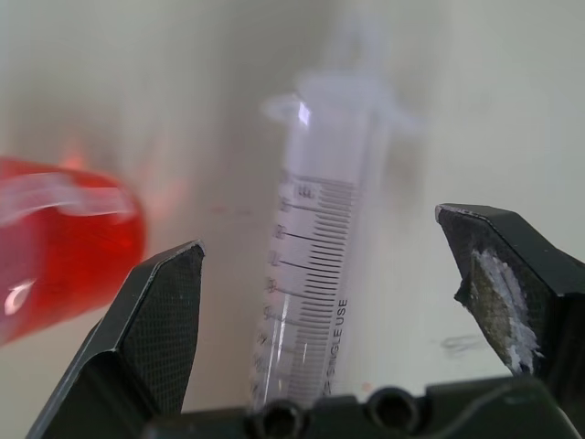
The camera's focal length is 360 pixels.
The surface at x=313, y=179 is how far from the camera? I need it in cm. Just the number. -> 10.8
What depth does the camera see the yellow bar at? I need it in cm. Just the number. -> Not in frame.
Give the pixel coordinates of the barrel. -> x=310, y=265
